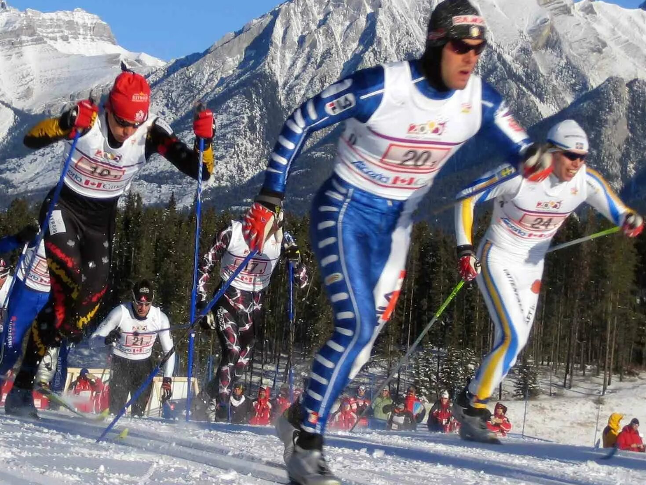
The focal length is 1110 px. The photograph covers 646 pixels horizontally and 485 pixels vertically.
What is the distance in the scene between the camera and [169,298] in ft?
238

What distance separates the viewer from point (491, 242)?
10.1 meters

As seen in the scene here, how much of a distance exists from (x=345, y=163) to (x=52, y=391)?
717 centimetres

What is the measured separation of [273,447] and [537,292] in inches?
132

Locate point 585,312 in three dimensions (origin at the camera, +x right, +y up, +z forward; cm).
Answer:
(1769, -469, 7599)

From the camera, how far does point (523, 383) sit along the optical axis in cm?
5553

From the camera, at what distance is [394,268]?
6.34 metres

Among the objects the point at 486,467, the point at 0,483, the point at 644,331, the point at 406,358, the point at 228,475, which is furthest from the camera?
the point at 644,331

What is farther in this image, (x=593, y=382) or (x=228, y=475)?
(x=593, y=382)

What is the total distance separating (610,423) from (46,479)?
1523 centimetres

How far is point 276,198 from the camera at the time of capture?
5.75m

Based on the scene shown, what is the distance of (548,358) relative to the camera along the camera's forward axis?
263ft

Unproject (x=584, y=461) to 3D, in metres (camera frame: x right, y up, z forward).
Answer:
(2.03, -1.70, 8.77)

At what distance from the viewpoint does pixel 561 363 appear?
263ft

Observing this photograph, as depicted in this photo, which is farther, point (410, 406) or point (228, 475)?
point (410, 406)

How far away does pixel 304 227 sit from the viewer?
77.7 metres

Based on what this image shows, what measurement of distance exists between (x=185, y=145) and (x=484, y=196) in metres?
2.68

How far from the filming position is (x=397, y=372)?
12007 millimetres

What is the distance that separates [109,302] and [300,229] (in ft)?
50.2

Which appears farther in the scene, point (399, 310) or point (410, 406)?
point (399, 310)

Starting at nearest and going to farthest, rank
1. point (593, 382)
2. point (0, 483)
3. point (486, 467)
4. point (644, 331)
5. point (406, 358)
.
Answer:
point (0, 483)
point (486, 467)
point (406, 358)
point (593, 382)
point (644, 331)

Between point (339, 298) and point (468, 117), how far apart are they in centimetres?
128

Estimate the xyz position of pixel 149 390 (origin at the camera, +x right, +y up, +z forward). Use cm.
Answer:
(-231, -197, 1478)
